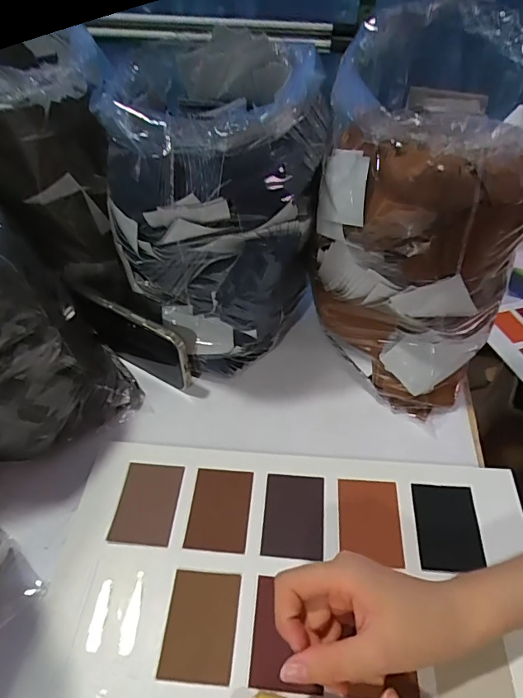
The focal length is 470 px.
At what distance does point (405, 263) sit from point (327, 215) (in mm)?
73

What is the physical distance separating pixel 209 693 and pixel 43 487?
20.5 cm

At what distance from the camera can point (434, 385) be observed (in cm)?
42.5

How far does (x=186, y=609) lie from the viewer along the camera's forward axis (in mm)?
333

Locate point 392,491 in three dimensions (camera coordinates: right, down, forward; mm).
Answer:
(108, 117, 388)

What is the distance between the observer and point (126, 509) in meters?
0.382

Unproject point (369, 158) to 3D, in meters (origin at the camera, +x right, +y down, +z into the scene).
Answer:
(0.076, -0.133, 0.329)

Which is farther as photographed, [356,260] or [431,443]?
[431,443]

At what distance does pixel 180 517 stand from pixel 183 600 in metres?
0.060

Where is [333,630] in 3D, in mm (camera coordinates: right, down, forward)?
(46, 179, 299)

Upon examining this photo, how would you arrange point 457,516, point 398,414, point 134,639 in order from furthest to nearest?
point 398,414, point 457,516, point 134,639

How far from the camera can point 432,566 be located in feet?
1.135

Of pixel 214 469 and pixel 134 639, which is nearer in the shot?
pixel 134 639

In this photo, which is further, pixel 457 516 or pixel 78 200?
pixel 78 200

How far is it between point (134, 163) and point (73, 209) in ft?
0.425

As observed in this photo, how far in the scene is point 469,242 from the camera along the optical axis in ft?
1.141

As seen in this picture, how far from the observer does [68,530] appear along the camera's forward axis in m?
0.373

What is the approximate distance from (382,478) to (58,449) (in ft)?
0.926

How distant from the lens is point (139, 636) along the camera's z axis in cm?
32.1

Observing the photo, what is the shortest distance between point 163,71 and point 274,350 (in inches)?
11.23

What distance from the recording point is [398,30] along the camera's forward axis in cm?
42.6

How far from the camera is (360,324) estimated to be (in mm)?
428

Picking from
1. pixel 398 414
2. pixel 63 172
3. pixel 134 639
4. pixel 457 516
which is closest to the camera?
pixel 134 639
